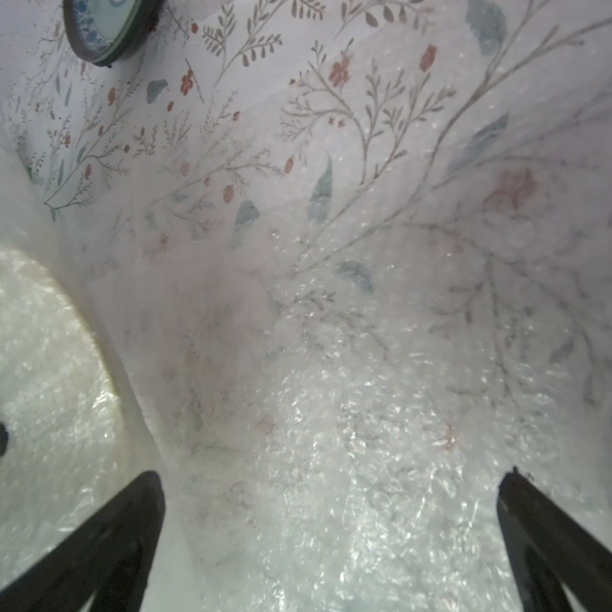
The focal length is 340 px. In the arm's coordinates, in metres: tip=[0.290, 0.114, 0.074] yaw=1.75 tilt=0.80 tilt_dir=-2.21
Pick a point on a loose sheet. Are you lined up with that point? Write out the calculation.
Loose sheet: at (376, 423)
Spot straight below the gripper: (418, 439)
Error right in the image ≈ -0.021 m
Error up in the image ≈ 0.004 m
Image right, in the arm's axes = (cos(yaw), sin(yaw)) = (cos(1.75), sin(1.75)) = (-0.178, 0.984)
Image up, in the arm's axes = (-sin(yaw), cos(yaw)) = (-0.984, -0.178)
Move = error right × image right + error up × image up = -0.021 × (-0.178, 0.984) + 0.004 × (-0.984, -0.178) = (0.000, -0.021) m
Target = tip + move = (0.290, 0.114) + (0.000, -0.021) = (0.290, 0.093) m
Length of the move = √(0.000² + (-0.021)²) = 0.021 m
Lined up (within 0.02 m)? 0.021 ≥ 0.02, so no
